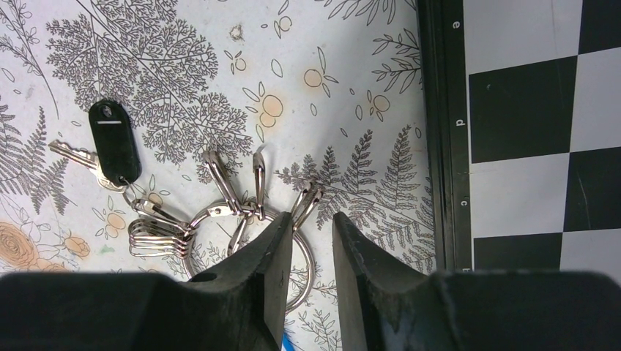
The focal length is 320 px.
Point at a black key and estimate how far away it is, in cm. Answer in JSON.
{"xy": [113, 142], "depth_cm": 17.6}
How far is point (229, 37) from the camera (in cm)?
14.7
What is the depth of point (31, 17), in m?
0.161
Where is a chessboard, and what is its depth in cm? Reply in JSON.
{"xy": [542, 110], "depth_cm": 11.7}
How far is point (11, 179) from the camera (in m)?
0.205
